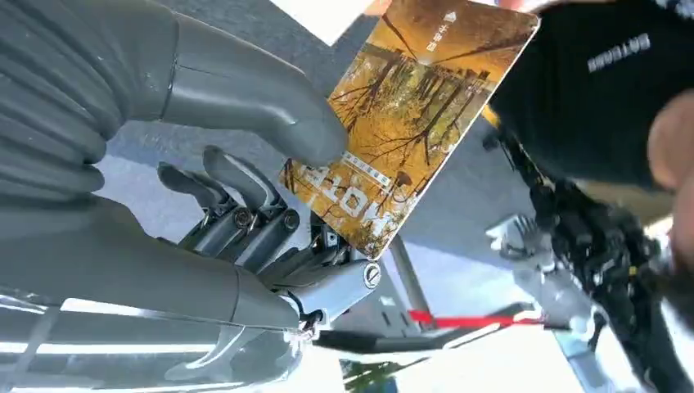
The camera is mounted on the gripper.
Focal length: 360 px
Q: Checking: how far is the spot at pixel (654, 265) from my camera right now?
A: approximately 1.30 meters
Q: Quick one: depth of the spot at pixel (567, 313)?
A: approximately 1.23 meters
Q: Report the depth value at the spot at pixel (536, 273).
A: approximately 1.35 meters
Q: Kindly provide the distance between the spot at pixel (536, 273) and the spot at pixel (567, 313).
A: approximately 0.18 meters
